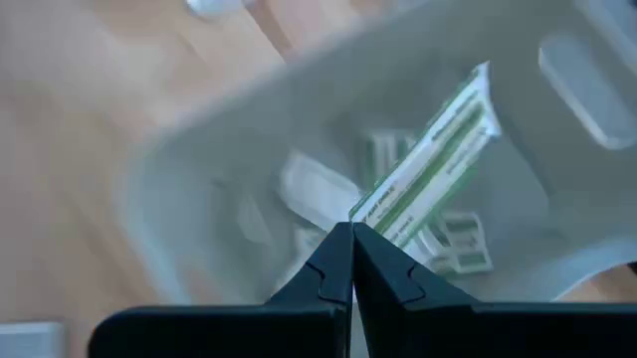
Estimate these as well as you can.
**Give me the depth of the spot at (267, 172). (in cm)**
19.1

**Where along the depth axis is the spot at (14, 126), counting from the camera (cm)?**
19.2

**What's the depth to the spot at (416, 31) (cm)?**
21.0

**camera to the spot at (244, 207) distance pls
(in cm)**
18.8

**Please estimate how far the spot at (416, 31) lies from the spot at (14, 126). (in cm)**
25.7

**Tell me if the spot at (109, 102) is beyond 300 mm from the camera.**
no

